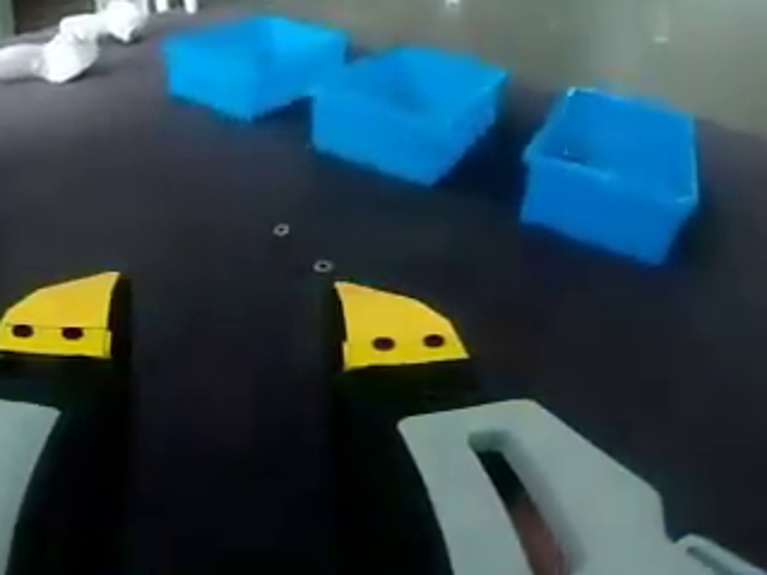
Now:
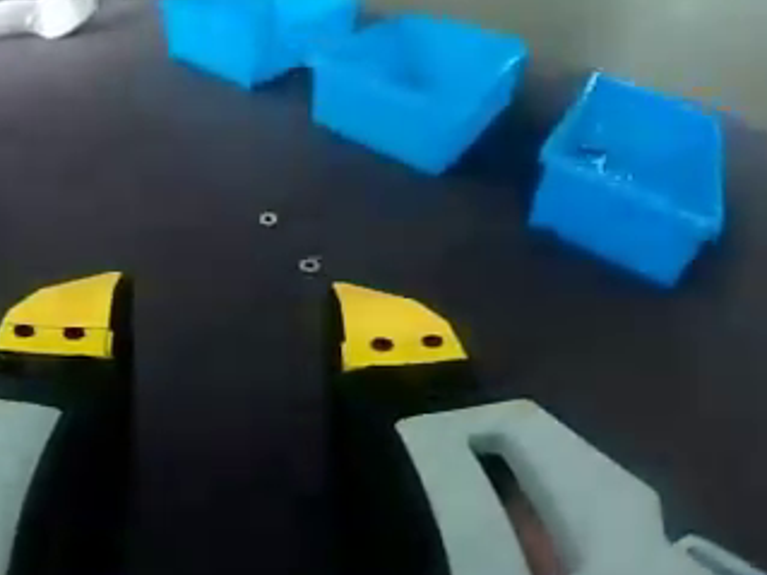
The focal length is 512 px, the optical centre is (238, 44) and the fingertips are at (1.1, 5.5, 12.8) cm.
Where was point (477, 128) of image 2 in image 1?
[465, 143]
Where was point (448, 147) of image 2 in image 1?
[440, 161]
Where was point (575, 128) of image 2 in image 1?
[556, 133]
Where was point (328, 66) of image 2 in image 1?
[325, 95]
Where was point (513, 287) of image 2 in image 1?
[509, 275]
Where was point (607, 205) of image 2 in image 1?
[590, 196]
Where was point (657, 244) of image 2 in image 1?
[640, 227]
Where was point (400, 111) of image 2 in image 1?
[393, 132]
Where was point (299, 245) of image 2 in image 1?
[308, 252]
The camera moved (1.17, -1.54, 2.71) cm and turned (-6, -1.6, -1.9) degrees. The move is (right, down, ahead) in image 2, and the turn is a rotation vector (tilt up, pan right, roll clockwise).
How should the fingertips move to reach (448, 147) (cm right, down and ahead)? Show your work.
Same point in image 1: (440, 161)
Lens distortion: large, but it mostly cancels out here
With the camera's turn undone = (440, 161) rotated by (6, 1.6, 1.9) degrees = (450, 113)
Parallax in y = 113 - 147 = -34 px
Pixels from centre = 113 - 44 = 69 px
Depth = (focal length × move down - pixels from centre × move ahead) / parallax = (512 × (-1.54) - 69 × 2.71) / (-34) = (-788.48 - 186.99) / (-34) = -975.47 / (-34) = 28.7 cm
Right of the camera ≈ 12.7 cm
Down from the camera ≈ 6.3 cm
Offset = (right, down, depth) - fingertips = (12.7, 6.3, 28.7) - (1.1, 5.5, 12.8) = (11.6, 0.8, 15.9) cm
Would closing now pinch that exact spot? no
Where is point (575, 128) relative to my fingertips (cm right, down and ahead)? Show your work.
Same point in image 1: (556, 133)
Lens distortion: too large to triangulate
Estimated depth ≈ 27.9 cm
Right of the camera ≈ 22.0 cm
Down from the camera ≈ 5.5 cm
Offset = (right, down, depth) - fingertips = (22.0, 5.5, 27.9) - (1.1, 5.5, 12.8) = (20.9, 0.0, 15.1) cm
Would closing now pinch that exact spot? no
